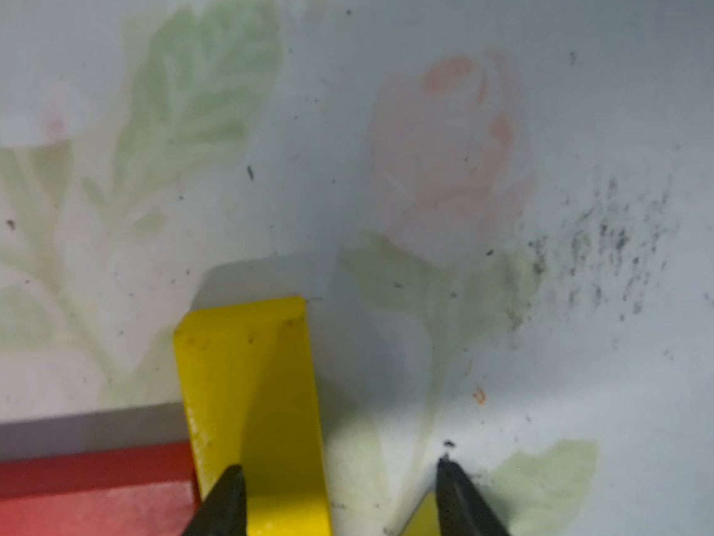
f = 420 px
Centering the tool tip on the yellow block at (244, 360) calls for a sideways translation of 0.019 m to the left.
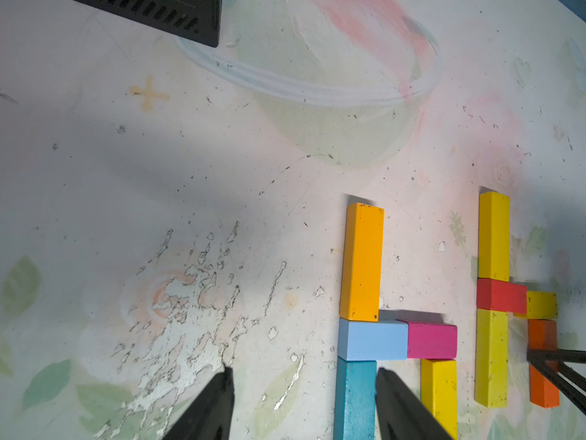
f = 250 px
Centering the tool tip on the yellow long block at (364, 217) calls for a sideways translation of 0.048 m to the right.
